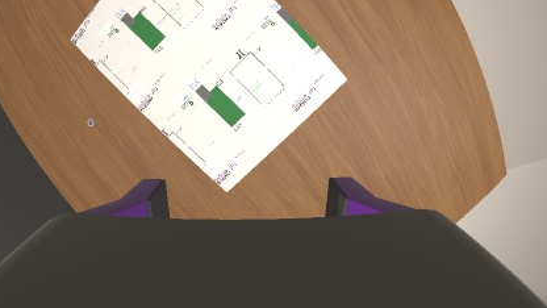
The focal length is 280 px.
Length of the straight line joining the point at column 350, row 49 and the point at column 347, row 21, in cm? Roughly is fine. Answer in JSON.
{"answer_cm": 3}
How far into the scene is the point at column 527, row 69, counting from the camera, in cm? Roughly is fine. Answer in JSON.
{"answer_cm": 122}
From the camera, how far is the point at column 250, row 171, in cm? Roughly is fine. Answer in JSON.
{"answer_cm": 35}
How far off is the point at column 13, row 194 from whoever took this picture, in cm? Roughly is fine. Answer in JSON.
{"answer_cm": 40}
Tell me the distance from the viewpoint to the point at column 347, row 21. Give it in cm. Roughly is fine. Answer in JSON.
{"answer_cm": 31}
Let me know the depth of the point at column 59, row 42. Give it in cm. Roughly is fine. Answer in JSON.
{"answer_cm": 27}
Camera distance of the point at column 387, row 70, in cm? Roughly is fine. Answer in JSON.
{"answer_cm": 33}
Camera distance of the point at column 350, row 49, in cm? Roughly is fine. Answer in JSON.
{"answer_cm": 32}
